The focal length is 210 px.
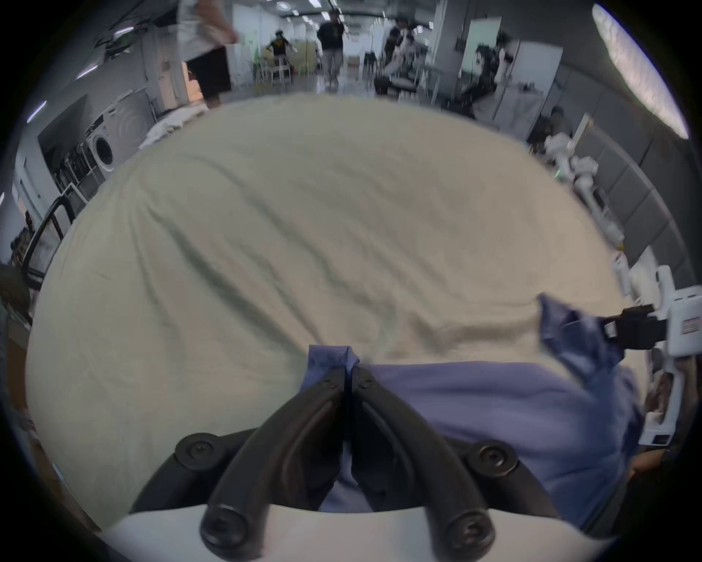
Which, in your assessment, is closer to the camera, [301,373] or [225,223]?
[301,373]

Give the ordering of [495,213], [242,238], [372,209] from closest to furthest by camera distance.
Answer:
[242,238] → [372,209] → [495,213]

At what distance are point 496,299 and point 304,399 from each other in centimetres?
18.3

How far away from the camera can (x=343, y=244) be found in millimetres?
175

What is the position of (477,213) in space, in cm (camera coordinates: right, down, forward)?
(15.9, -8.7, 22.3)

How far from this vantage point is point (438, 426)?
0.341 feet

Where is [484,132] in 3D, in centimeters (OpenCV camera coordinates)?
(47.4, -53.4, 51.2)

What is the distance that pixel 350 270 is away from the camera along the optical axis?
6.39 inches

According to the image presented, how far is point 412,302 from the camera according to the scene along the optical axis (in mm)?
154

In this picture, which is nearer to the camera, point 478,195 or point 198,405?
point 198,405

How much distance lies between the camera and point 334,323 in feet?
0.461

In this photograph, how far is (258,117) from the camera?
1.169 ft

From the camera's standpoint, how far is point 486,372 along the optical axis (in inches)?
4.69

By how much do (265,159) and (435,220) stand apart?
23.8cm

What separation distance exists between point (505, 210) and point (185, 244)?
0.409 meters

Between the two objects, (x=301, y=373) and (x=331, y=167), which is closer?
(x=301, y=373)

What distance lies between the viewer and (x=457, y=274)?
17.2cm

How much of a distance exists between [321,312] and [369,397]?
0.256 feet

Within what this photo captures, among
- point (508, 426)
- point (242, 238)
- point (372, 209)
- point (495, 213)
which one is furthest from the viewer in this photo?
point (495, 213)

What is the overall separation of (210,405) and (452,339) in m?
0.182

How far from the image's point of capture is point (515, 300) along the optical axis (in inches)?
6.52

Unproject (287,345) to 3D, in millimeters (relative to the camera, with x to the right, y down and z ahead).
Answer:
(-43, 42, 130)

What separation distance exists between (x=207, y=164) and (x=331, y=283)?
0.295 meters
